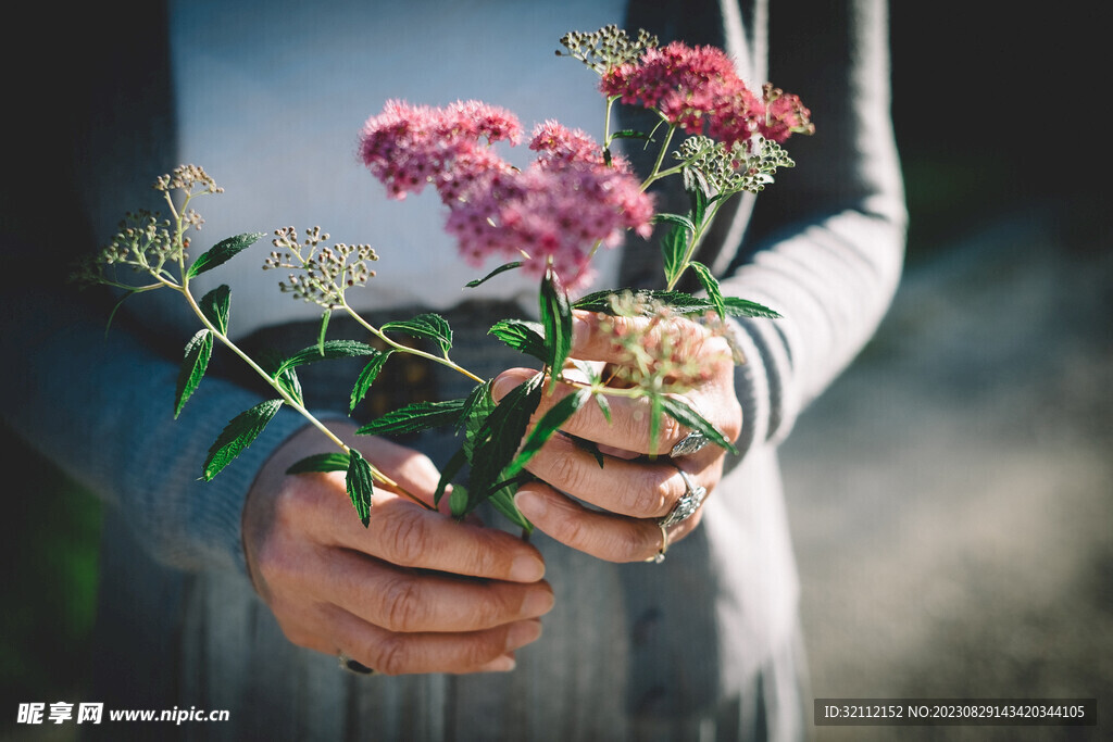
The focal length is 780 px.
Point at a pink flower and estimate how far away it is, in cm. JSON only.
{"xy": [509, 192], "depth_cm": 24.3}
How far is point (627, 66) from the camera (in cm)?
29.3
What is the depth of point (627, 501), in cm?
32.2
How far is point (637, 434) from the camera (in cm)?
30.3
